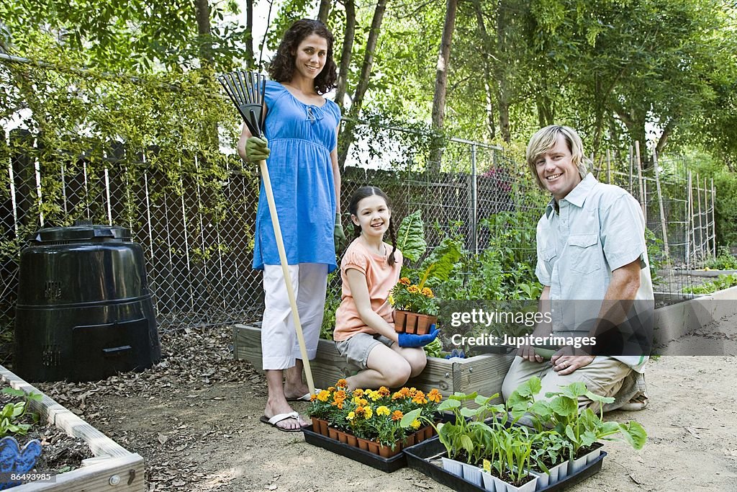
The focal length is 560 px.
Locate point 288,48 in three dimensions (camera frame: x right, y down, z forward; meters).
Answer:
(-0.37, -0.92, 2.60)

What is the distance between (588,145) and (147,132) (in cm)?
837

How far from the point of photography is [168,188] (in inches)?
165

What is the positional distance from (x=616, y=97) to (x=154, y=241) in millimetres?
7824

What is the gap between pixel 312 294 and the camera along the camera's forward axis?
276 centimetres

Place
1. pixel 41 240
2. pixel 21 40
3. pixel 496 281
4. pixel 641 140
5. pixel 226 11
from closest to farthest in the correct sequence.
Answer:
pixel 41 240 < pixel 496 281 < pixel 21 40 < pixel 226 11 < pixel 641 140

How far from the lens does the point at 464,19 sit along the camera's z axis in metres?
8.74

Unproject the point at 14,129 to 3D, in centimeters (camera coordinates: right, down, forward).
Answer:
(-208, -68, 328)

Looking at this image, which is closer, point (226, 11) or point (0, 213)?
point (0, 213)

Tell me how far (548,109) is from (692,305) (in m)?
6.57

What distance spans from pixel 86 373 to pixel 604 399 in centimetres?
256

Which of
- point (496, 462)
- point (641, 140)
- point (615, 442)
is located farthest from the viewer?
point (641, 140)

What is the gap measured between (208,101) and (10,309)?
1884 millimetres

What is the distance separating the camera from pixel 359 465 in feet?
6.50

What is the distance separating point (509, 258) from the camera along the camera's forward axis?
5145mm

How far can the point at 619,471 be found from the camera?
1894mm

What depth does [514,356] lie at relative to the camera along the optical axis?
2.70m

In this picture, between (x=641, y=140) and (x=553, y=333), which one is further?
(x=641, y=140)

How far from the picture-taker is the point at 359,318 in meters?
2.55

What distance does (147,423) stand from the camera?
2.49 meters

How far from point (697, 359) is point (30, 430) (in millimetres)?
3632

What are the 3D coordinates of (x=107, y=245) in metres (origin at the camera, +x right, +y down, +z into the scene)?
(-1.43, 0.00, 3.06)

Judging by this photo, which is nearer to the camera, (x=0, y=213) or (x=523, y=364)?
(x=523, y=364)
